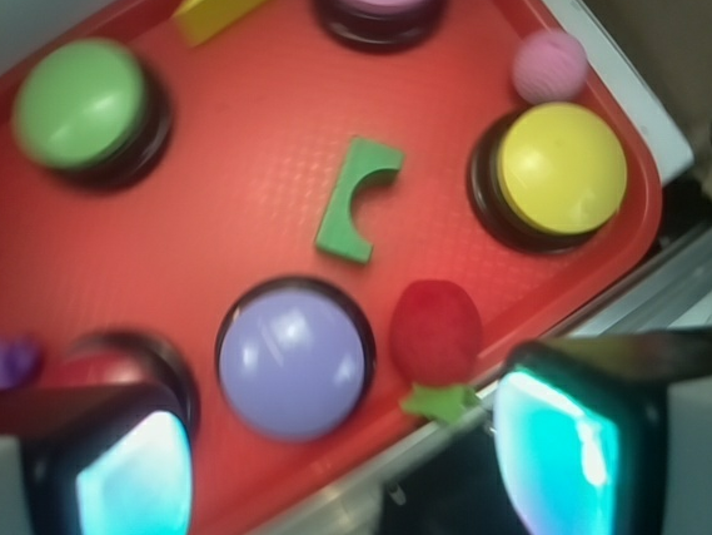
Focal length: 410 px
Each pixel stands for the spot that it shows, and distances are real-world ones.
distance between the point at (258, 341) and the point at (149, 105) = 5.7 in
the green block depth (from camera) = 8.6 in
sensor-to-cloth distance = no cloth visible
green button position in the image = (81, 100)
